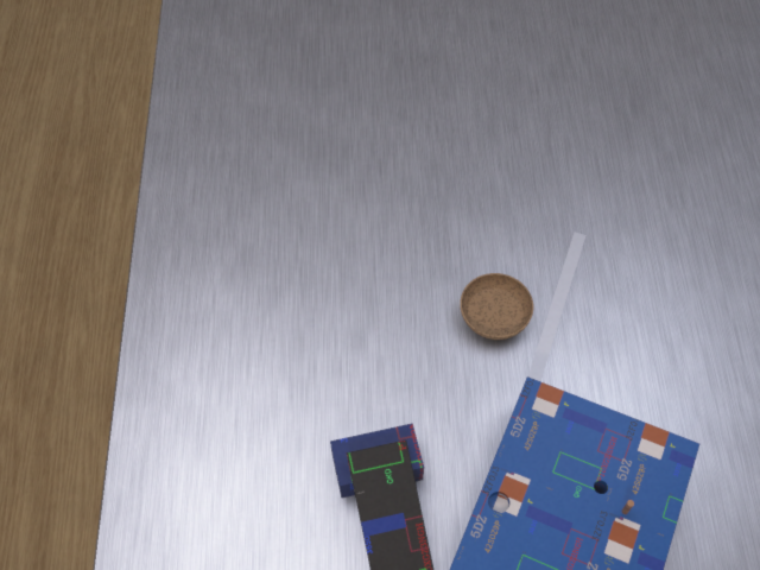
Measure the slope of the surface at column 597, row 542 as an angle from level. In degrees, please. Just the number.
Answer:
0
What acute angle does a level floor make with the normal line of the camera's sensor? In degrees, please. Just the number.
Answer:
60
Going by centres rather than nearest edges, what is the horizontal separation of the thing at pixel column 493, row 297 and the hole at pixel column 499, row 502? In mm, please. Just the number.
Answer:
178
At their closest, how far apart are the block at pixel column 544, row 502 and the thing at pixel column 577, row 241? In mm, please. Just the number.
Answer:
19
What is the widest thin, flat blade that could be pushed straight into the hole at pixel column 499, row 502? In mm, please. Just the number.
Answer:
15
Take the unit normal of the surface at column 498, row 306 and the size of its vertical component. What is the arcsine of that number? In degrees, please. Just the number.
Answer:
90
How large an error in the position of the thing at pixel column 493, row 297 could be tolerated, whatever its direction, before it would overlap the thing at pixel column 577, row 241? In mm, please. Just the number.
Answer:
15
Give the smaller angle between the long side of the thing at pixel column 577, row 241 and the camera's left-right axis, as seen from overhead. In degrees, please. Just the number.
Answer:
70
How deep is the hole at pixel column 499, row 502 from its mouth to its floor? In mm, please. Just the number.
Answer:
7
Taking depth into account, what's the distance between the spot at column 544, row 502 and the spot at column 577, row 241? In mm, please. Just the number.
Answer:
260
